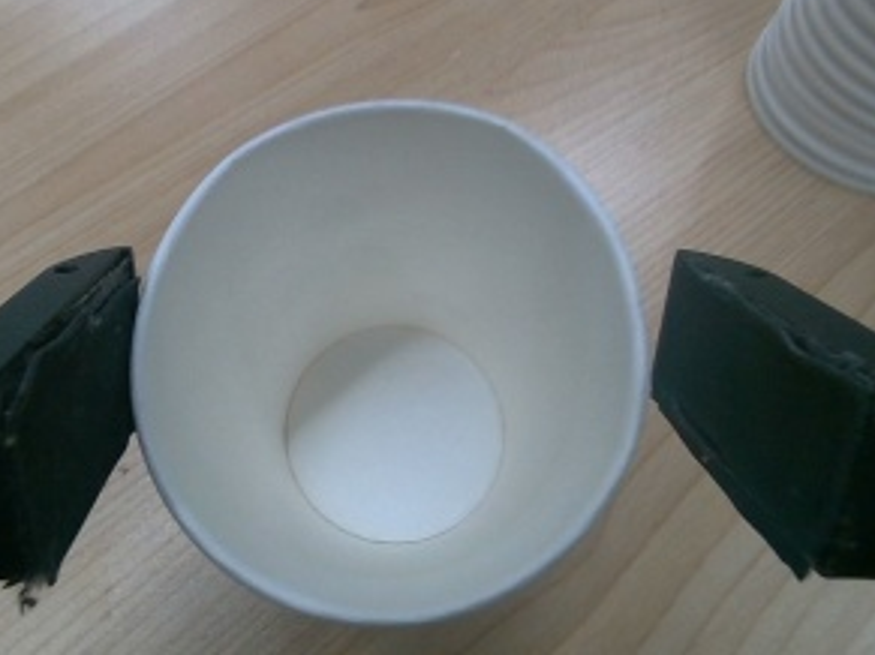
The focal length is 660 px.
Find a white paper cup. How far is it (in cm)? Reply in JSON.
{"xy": [389, 377], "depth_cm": 16.0}
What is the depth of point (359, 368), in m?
0.161
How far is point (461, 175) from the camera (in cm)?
10.1
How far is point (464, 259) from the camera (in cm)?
12.0
